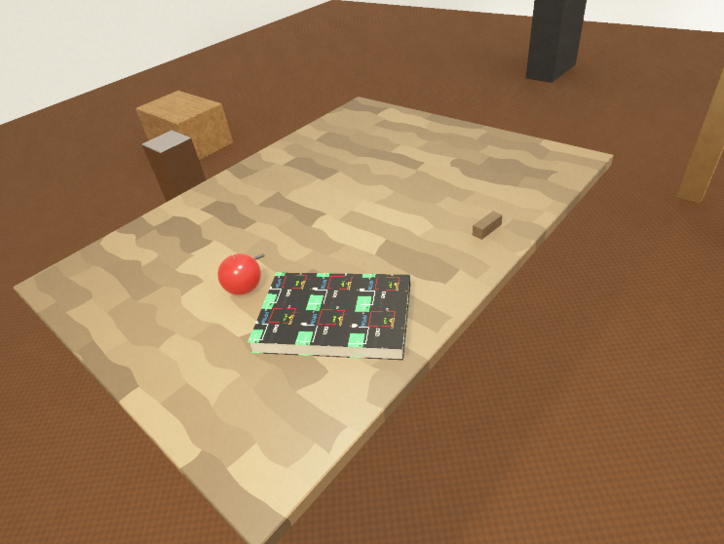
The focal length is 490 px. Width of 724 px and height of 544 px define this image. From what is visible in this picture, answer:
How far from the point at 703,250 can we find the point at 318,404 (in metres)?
2.014

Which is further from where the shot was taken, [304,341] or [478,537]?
[478,537]

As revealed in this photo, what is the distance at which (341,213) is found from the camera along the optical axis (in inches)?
42.17

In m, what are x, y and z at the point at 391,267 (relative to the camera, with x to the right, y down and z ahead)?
(0.055, -0.008, 0.918)

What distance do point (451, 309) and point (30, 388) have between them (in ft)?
5.897

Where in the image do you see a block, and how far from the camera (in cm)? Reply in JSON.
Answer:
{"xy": [487, 225], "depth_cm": 94.3}

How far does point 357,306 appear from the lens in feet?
2.664

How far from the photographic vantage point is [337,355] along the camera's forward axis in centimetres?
76.9

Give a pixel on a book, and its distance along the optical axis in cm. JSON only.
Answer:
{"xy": [334, 316], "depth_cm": 80.0}

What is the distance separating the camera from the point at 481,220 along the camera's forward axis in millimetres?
956

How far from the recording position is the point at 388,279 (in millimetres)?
855

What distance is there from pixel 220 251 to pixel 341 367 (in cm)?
41.7

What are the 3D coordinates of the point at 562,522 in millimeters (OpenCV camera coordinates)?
(536, 668, 1313)

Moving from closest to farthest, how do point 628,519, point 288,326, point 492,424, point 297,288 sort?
point 288,326, point 297,288, point 628,519, point 492,424

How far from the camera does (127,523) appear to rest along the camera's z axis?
1431 millimetres

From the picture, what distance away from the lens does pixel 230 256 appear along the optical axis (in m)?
0.880

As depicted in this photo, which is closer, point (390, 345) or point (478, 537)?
point (390, 345)

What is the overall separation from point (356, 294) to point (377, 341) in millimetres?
113

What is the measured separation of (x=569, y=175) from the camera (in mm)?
1089
